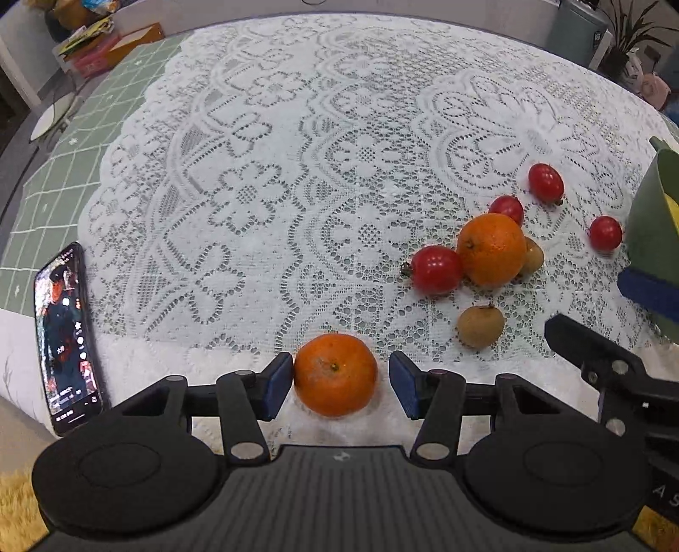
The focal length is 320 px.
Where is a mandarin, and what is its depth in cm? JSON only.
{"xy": [335, 373], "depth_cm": 13.8}
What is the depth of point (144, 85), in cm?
30.7
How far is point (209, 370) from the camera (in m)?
0.181
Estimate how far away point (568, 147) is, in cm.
24.6
